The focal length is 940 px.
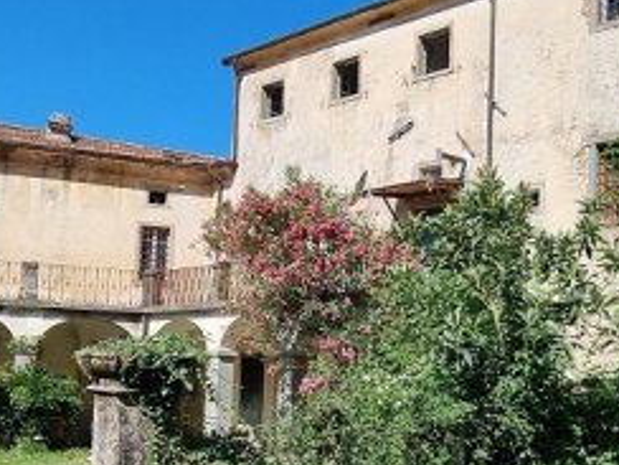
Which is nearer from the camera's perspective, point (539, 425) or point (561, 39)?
point (539, 425)

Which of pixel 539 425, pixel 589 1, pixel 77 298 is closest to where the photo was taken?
pixel 539 425

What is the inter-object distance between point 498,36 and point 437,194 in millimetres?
2740

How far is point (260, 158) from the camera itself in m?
20.2

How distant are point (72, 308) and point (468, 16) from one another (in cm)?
1057

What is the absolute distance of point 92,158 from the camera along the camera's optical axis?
2262 centimetres

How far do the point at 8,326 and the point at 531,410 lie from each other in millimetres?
15251

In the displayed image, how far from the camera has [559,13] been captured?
1493 centimetres

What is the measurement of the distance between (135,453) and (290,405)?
2284mm

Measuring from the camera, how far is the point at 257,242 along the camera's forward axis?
53.4 ft

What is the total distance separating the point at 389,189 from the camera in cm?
1609

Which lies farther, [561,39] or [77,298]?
[77,298]

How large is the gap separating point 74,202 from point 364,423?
16642 millimetres

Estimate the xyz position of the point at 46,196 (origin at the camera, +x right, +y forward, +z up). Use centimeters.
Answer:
(-586, 2244, 70)

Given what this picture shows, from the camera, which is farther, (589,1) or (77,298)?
(77,298)

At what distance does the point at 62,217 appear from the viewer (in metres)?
22.5

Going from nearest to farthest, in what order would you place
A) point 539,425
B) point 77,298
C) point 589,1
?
point 539,425, point 589,1, point 77,298

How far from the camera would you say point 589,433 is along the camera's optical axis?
26.7 ft

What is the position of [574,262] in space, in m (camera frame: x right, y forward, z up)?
(2.30, 7.92, -0.27)

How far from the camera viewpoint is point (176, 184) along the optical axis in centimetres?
2308

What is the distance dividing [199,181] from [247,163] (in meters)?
2.68

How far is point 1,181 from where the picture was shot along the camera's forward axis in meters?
22.2

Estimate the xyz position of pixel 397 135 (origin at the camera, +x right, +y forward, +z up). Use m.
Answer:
(1.63, 17.07, 1.67)
